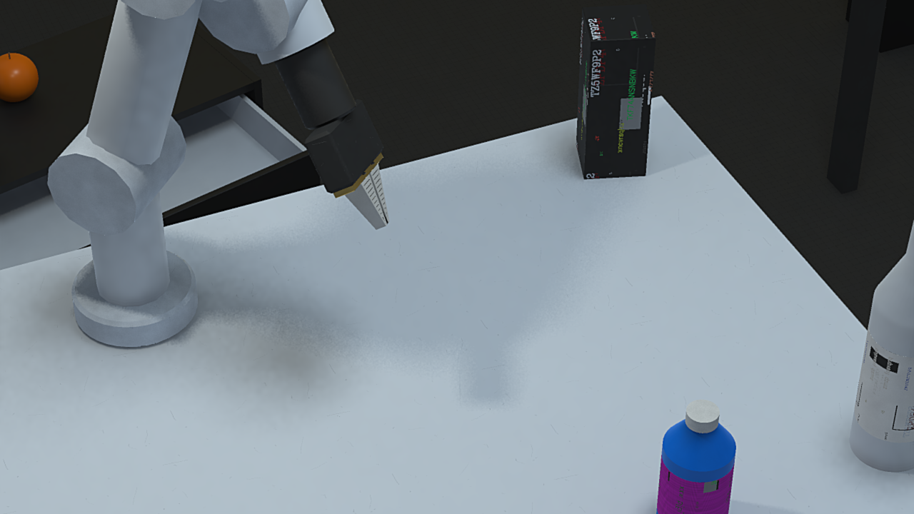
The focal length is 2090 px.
Give me the range from the camera to the bottle @ (697, 464). A rough figure will do. Spell it out. Answer: one hundred eighty-eight centimetres
Work out how far the box @ (615, 91) is from the camera's viewpoint. A rough figure will do. Spell it out. Answer: two hundred twenty-nine centimetres
nearer the camera? the point at (899, 333) or the point at (490, 81) Answer: the point at (899, 333)
camera-to-point at (4, 104) minus camera-to-point at (161, 115)? A rough figure will do. Spell it out. Answer: one hundred ten centimetres
Depth of the point at (168, 121) from the viewer? A rough figure will do. Spell it out. Answer: two hundred two centimetres
Give me the range from the camera to the point at (380, 270). A rough figure will do. Spell it out. Answer: two hundred twenty-five centimetres
How distant is the box @ (615, 91) from the bottle @ (697, 464)? A rough figure will do. Spell it out. Answer: fifty-five centimetres
